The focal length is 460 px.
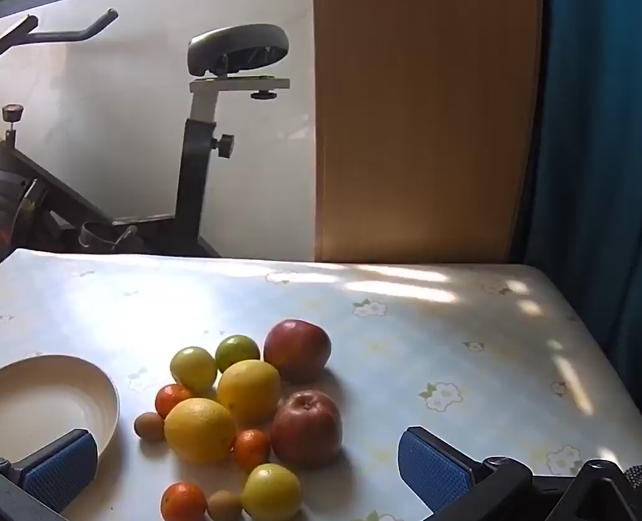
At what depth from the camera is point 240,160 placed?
4.188ft

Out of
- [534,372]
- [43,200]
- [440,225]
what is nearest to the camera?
[534,372]

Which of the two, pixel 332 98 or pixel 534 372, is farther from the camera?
pixel 332 98

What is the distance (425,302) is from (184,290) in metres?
0.323

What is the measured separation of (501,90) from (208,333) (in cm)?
51.5

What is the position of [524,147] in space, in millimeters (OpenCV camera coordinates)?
(306, -175, 633)

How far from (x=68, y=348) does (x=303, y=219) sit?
95.3cm

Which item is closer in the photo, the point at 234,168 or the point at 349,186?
the point at 349,186

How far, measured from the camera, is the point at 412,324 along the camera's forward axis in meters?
0.556

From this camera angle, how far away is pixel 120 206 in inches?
51.97

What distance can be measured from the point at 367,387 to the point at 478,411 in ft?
0.388

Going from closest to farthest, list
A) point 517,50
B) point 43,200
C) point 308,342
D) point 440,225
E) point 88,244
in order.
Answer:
point 308,342 → point 517,50 → point 440,225 → point 88,244 → point 43,200

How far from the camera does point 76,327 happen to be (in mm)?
524

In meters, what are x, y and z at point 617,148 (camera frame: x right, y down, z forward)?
(0.407, -0.165, 0.526)

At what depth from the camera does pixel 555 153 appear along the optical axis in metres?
0.616

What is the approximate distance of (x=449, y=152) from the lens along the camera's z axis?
2.107 feet

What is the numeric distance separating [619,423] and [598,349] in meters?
0.134

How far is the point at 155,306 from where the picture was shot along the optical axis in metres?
0.571

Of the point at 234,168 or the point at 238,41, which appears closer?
the point at 238,41

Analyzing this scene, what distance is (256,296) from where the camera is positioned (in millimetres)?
599

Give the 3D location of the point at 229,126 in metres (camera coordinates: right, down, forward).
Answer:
(-0.240, -0.374, 1.227)

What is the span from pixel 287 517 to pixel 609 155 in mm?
597

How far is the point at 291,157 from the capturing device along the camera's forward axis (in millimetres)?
1282
